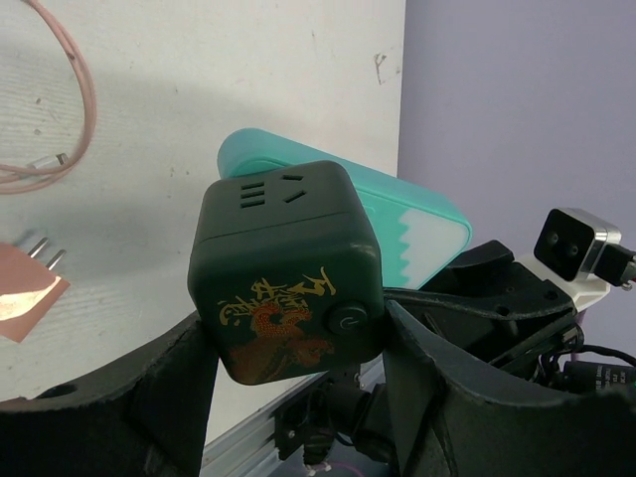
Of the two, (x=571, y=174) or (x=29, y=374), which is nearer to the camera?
(x=29, y=374)

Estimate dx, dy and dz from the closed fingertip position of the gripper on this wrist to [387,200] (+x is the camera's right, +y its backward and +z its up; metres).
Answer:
(0.037, -0.031, 0.044)

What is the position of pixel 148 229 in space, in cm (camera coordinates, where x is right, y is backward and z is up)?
(-14.0, -30.7, 1.0)

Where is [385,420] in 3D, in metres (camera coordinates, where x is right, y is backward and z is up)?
(0.071, -0.454, -0.211)

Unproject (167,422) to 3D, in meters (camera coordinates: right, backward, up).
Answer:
(-0.036, -0.089, -0.042)

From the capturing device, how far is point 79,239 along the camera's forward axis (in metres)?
0.27

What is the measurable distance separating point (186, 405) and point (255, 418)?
1.243 ft

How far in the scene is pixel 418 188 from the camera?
8.15 inches

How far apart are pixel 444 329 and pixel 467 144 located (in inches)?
20.94

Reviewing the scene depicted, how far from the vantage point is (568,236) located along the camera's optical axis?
0.855 ft

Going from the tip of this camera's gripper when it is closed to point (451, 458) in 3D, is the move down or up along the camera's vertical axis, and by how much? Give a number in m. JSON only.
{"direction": "down", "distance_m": 0.018}

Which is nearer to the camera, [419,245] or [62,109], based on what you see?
[419,245]

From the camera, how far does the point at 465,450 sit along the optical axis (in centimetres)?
6.8

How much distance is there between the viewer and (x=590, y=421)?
1.67 inches

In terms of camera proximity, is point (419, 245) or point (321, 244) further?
point (419, 245)

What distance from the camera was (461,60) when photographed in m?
0.66

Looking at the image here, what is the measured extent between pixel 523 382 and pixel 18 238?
0.28m

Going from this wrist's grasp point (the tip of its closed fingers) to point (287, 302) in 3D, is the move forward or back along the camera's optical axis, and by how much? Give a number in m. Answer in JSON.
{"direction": "back", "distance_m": 0.037}

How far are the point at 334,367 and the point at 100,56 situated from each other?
0.872ft

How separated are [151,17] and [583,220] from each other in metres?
0.34

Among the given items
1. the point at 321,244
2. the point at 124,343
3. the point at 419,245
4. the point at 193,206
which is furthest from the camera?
the point at 193,206

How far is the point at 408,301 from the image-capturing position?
0.21m

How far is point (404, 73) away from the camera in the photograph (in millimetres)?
715

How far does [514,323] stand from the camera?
8.97 inches

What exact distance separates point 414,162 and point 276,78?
15.41 inches

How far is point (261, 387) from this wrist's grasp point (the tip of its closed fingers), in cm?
33.8

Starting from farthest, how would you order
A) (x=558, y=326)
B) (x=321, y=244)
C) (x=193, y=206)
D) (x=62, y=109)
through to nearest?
1. (x=193, y=206)
2. (x=62, y=109)
3. (x=558, y=326)
4. (x=321, y=244)
